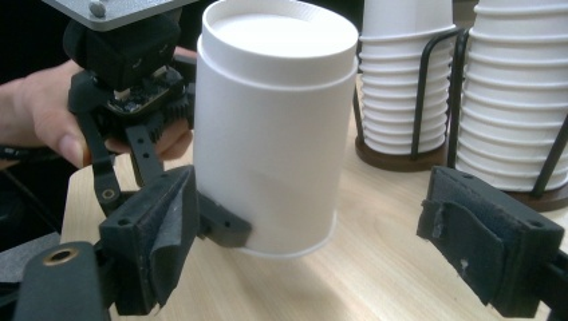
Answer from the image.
(1) What is the depth value of the point at (508, 47) in centimetres?
Solution: 19.3
(2) Measure how far the point at (457, 203) and the point at (320, 40) are from each other. I need it in centimetres.
Solution: 7.4
(3) Determine whether the point at (320, 40) or the point at (323, 194) is closer to the camera.
Solution: point at (320, 40)
(4) Work out how far the point at (323, 194) is from the point at (417, 217). I need it in centimetres.
Solution: 14.3
(5) Compute the depth of the point at (457, 203) in camera coordinates. I need it in centimetres.
Solution: 8.1
